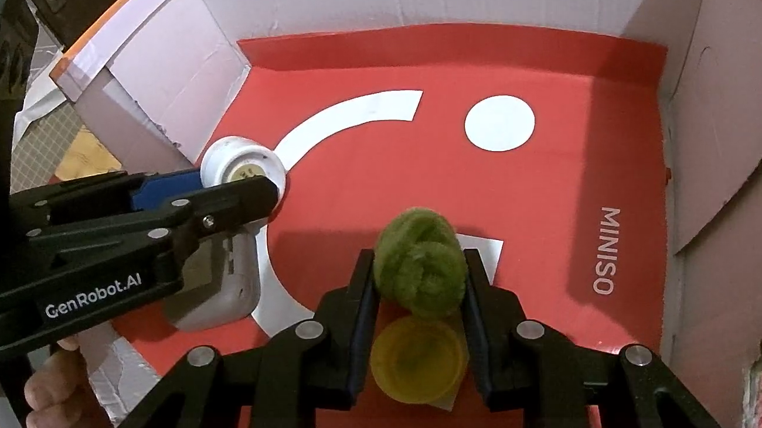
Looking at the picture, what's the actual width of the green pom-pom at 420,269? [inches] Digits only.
1.0
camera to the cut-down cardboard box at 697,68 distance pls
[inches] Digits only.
4.4
